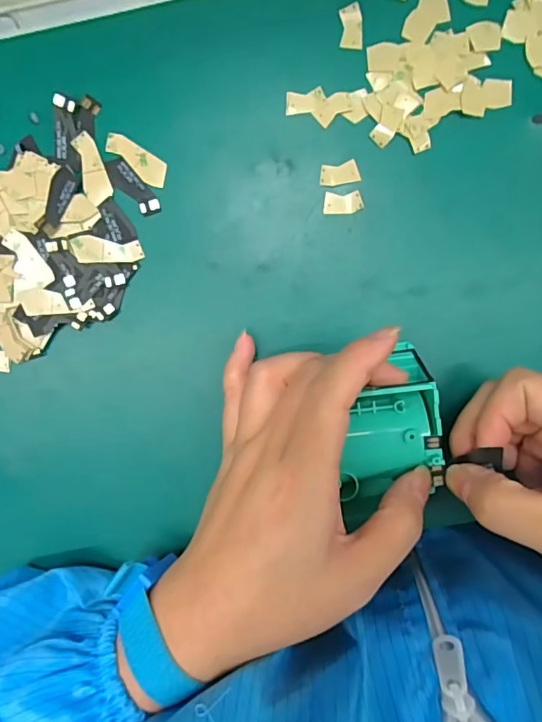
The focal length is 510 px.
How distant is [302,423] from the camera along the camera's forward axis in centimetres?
21.0

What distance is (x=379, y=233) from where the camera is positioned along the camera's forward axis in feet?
0.875

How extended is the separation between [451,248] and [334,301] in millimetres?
66

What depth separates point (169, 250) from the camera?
27.4 cm

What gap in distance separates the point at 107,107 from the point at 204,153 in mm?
57

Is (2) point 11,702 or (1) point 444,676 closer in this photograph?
(1) point 444,676

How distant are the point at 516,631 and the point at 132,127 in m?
0.297

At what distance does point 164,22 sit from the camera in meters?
0.267

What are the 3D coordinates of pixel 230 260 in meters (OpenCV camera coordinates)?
(-0.022, -0.054, 0.273)

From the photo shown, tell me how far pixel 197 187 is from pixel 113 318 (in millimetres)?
84

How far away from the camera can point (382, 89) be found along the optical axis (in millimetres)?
261

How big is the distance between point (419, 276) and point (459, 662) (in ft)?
0.570

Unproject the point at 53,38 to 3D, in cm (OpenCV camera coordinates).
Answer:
(-11.5, -17.1, 26.8)

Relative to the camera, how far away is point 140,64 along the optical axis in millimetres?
269

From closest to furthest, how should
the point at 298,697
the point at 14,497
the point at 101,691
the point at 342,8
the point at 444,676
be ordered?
the point at 444,676, the point at 298,697, the point at 101,691, the point at 342,8, the point at 14,497

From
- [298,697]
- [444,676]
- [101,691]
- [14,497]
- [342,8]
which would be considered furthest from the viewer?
[14,497]

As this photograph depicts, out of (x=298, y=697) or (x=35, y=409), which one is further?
(x=35, y=409)

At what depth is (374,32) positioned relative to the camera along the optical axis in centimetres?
26.0

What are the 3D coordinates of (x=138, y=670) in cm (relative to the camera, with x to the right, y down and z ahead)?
(-5.8, 13.5, 22.3)

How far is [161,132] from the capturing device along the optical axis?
0.883 ft

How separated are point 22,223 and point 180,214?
0.271 feet

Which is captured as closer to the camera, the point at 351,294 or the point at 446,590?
the point at 446,590

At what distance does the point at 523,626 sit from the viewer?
8.23 inches
